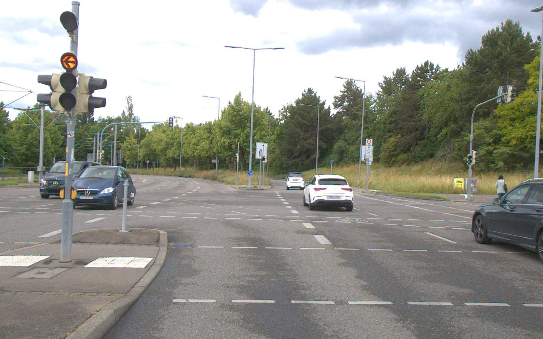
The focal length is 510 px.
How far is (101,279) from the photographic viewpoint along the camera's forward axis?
6857 mm

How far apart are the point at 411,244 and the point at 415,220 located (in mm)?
6068

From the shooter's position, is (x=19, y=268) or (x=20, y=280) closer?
(x=20, y=280)

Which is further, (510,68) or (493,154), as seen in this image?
(510,68)

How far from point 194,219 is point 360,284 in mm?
9448

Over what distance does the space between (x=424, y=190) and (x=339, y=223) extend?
2676cm

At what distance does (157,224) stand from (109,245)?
3.65 m

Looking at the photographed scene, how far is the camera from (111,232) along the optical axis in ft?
35.7

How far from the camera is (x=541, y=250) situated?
908cm

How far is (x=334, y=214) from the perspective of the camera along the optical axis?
1883cm

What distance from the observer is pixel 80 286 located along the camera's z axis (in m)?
6.48

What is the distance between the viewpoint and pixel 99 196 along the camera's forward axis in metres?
19.1

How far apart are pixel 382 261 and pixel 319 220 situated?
760 centimetres

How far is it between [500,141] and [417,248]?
43457 millimetres

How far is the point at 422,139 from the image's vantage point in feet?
228

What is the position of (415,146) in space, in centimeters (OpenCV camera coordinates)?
(1931, -288, 6805)

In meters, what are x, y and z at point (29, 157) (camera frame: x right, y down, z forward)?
(-36.50, -1.79, 77.16)

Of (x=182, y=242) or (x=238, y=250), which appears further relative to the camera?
(x=182, y=242)

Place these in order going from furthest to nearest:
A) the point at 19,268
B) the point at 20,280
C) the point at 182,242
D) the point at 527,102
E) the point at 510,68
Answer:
the point at 510,68, the point at 527,102, the point at 182,242, the point at 19,268, the point at 20,280

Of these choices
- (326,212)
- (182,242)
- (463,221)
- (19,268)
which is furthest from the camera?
(326,212)

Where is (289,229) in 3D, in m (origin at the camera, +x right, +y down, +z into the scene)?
(0.45, 1.49, 13.18)

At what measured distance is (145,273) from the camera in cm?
730

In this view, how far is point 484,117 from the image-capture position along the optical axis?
5767 centimetres
